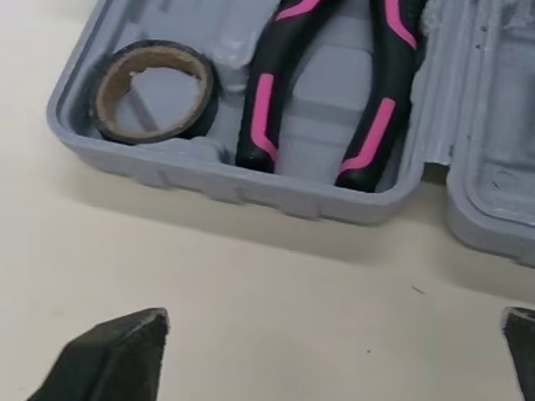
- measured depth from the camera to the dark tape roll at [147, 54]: 18 cm.
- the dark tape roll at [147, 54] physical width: 4 cm.
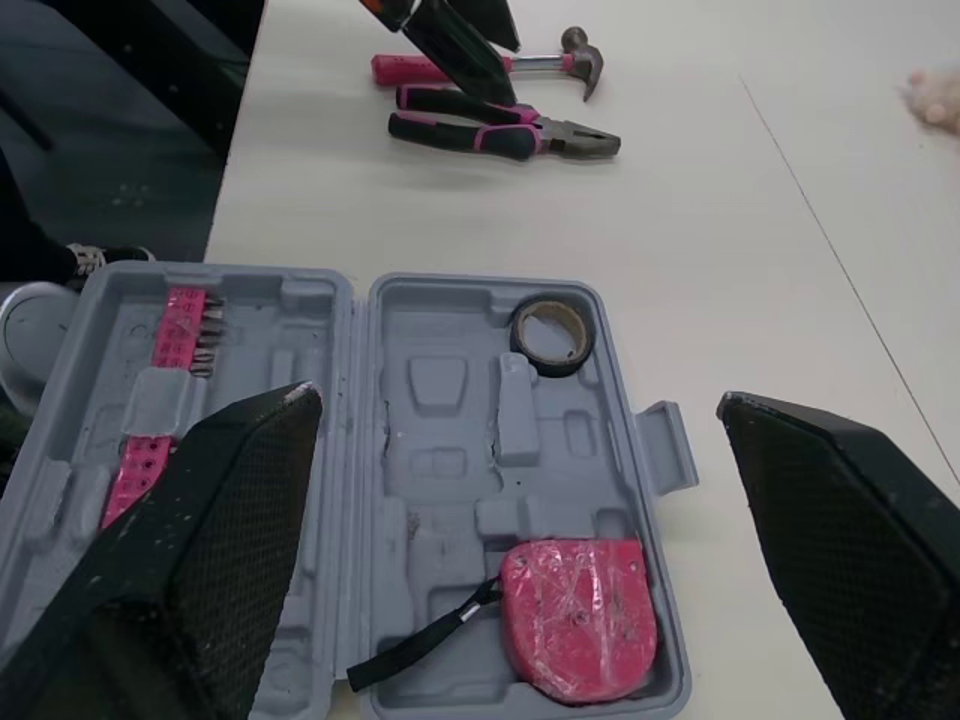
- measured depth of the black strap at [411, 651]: 20 cm.
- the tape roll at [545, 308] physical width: 4 cm.
